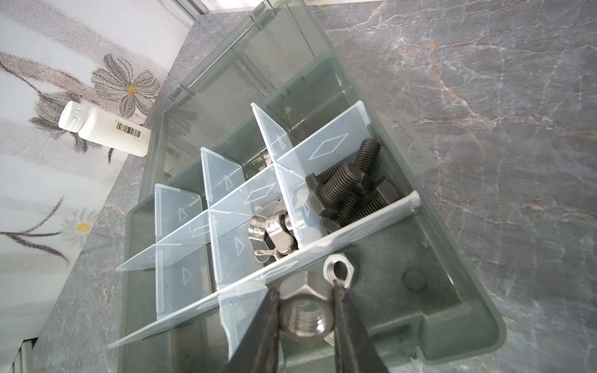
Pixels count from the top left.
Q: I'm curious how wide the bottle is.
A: ~49 millimetres
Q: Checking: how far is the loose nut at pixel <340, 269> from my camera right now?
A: ~167 millimetres
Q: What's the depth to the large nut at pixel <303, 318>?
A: ~91 millimetres
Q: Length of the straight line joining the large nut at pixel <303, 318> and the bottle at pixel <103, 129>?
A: ~401 millimetres
